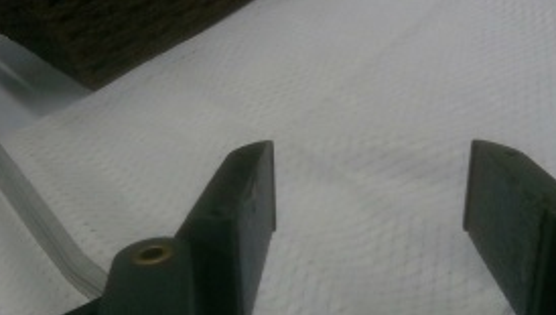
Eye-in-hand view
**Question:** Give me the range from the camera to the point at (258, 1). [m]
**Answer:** 0.371 m

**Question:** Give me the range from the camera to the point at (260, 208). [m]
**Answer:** 0.095 m

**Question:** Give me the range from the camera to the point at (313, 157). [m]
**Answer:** 0.236 m

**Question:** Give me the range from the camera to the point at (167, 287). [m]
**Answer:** 0.064 m

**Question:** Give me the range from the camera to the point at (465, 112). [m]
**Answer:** 0.232 m

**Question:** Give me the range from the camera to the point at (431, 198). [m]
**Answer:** 0.200 m

